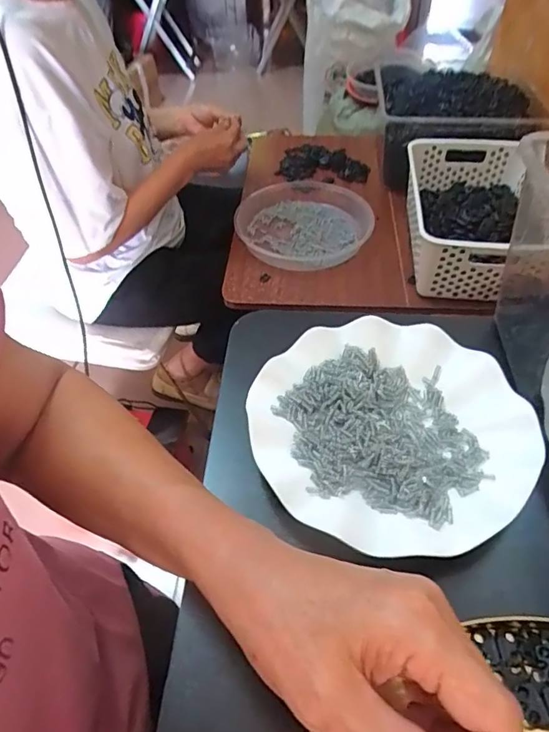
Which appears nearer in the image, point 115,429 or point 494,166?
point 115,429

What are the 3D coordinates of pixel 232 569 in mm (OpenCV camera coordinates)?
(-19, 90, 219)

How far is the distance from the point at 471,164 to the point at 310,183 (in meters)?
0.299

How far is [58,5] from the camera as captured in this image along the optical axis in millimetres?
728

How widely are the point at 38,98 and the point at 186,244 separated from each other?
382 mm

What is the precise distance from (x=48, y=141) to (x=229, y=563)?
27.52 inches

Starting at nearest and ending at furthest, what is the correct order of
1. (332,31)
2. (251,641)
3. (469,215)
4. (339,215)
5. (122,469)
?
(251,641), (122,469), (469,215), (339,215), (332,31)

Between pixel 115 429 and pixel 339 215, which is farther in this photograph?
pixel 339 215

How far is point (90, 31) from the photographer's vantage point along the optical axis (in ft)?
2.571

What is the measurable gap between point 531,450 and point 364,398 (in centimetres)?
11.1

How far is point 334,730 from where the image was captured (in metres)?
0.176

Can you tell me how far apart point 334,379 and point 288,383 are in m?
0.033

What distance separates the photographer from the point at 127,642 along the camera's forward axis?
0.363 m

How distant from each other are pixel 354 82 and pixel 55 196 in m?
1.031

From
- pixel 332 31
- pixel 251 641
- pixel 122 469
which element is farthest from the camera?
pixel 332 31

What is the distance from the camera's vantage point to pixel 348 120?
1426 mm

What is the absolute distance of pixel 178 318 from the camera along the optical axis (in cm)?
100.6

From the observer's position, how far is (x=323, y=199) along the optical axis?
95.9 centimetres

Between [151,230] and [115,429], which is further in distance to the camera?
[151,230]

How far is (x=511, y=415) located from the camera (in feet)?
1.108

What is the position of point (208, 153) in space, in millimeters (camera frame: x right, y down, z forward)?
(-118, -377, 880)

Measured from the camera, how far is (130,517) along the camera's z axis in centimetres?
27.2

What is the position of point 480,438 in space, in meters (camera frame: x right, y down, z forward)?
(0.140, 0.049, 0.338)
